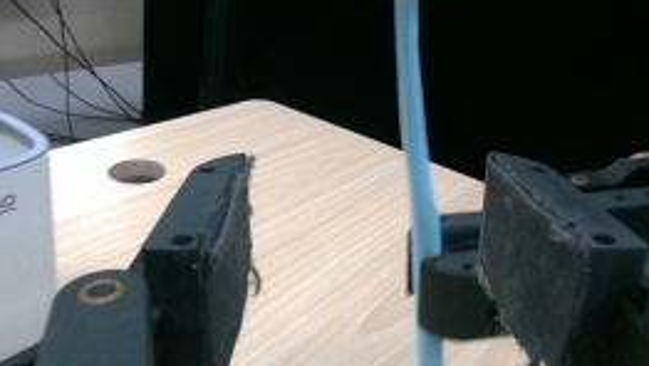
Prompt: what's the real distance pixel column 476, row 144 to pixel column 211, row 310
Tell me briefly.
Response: About 1.178 m apart.

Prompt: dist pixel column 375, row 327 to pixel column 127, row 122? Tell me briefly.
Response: Roughly 1.736 m.

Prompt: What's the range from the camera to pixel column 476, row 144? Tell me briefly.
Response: 1.194 m or so.

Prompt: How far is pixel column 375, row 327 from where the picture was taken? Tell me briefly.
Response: Somewhere near 0.339 m.

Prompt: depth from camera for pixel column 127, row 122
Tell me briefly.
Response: Around 1.886 m.

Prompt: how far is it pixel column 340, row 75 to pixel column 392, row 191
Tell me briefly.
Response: Approximately 0.874 m.

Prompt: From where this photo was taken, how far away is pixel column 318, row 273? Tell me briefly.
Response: It's about 0.381 m away.

